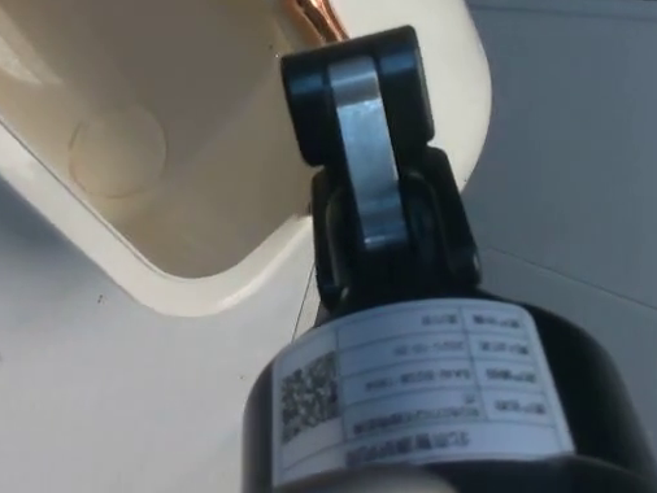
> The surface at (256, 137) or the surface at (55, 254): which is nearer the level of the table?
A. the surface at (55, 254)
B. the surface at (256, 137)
A
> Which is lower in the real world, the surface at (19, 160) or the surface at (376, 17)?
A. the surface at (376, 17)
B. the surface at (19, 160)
B
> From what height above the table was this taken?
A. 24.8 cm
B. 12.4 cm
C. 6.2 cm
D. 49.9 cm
D
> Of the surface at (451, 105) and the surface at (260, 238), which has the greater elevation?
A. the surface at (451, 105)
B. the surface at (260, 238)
A
